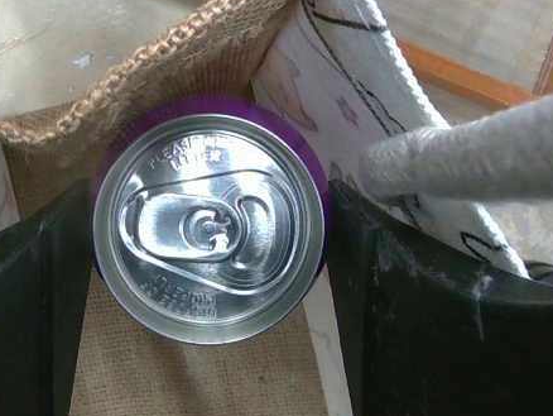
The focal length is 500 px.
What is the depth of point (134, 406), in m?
0.22
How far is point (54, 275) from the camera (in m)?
0.08
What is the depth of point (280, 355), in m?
0.22
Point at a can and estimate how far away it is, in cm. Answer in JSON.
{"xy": [211, 190], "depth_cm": 11.2}
